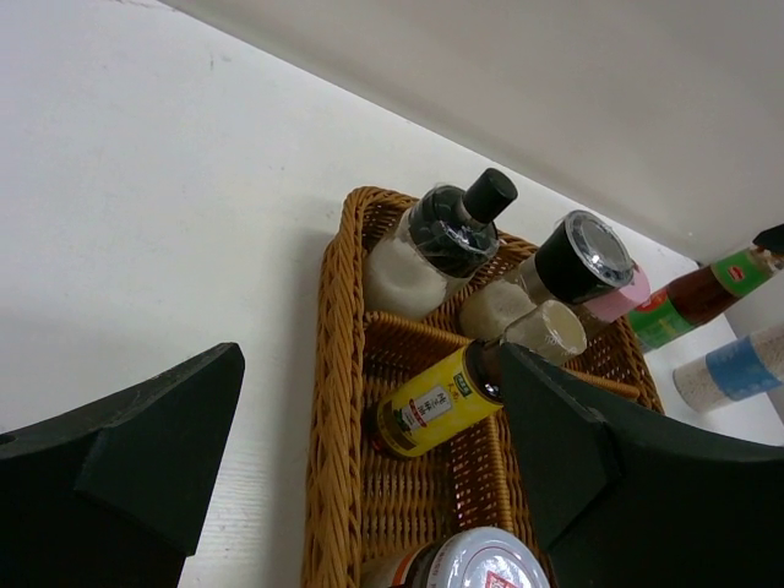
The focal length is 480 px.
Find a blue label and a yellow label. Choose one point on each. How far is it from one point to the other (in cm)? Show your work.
Blue label: at (741, 376), depth ≈ 50.0 cm
Yellow label: at (439, 403), depth ≈ 25.9 cm
Difference in the image plane ≈ 35.0 cm
Depth difference = 50.0 − 25.9 = 24.1 cm
Straight-line distance = √(difference in the image plane² + depth difference²) = √(35.0² + 24.1²) = 42.5 cm
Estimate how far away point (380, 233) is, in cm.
38.7
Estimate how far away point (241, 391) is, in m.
0.29
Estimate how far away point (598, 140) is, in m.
0.64
